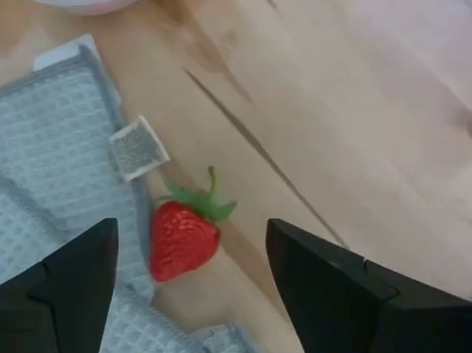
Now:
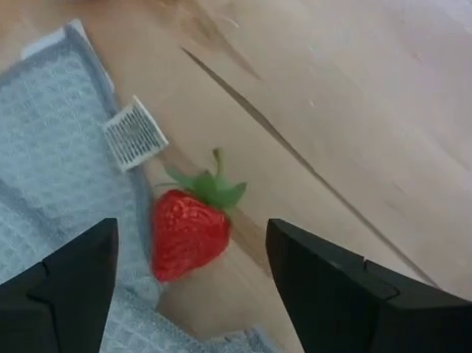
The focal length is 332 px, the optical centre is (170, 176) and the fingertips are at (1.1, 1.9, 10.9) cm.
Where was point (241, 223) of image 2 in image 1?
[229, 233]
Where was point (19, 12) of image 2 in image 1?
[33, 21]
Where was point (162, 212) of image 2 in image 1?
[162, 222]
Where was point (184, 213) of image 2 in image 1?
[181, 225]
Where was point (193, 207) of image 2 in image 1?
[189, 220]
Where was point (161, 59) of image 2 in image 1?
[165, 78]
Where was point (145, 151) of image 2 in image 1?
[148, 164]
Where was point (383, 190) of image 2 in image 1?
[352, 209]
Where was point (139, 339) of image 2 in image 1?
[135, 329]
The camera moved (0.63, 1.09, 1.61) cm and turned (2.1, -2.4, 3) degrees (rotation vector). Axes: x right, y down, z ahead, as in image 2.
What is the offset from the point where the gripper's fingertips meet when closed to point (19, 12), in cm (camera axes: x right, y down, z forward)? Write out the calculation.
Match in image 1: (33, 21)
Lens distortion: small
Corrected for the turn = (33, 21) rotated by (-2.1, 2.4, -3) degrees = (44, 45)
Disparity in y = 45 - 12 = 33 px
Pixels from centre = 45 - 176 = -131 px
Depth = (focal length * move down - pixels from centre * move ahead) / disparity = (332 * 1.09 - (-131) * 1.61) / 33 = (361.88 - (-210.91)) / 33 = 572.79 / 33 = 17.4 cm
Right of the camera = (x - centre x) * depth / focal length = (19 - 170) * 17.4 / 332 = -7.9 cm
Down from the camera = (y - centre y) * depth / focal length = (12 - 176) * 17.4 / 332 = -8.6 cm
From the fingertips = (right, down, depth) - fingertips = (-7.9, -8.6, 17.4) - (1.1, 1.9, 10.9) = (-9.0, -10.5, 6.5) cm
Between the fingers? no
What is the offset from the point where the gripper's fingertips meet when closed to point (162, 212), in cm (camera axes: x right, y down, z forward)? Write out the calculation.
Match in image 1: (162, 222)
Lens distortion: small
Corrected for the turn = (162, 222) rotated by (-2.1, 2.4, -3) degrees = (179, 234)
Disparity in y = 234 - 212 = 22 px
Pixels from centre = 234 - 176 = 58 px
Depth = (focal length * move down - pixels from centre * move ahead) / disparity = (332 * 1.09 - 58 * 1.61) / 22 = (361.88 - 93.38) / 22 = 268.5 / 22 = 12.2 cm
Right of the camera = (x - centre x) * depth / focal length = (162 - 170) * 12.2 / 332 = -0.3 cm
Down from the camera = (y - centre y) * depth / focal length = (212 - 176) * 12.2 / 332 = 1.3 cm
From the fingertips = (right, down, depth) - fingertips = (-0.3, 1.3, 12.2) - (1.1, 1.9, 10.9) = (-1.4, -0.6, 1.3) cm
Between the fingers? maybe
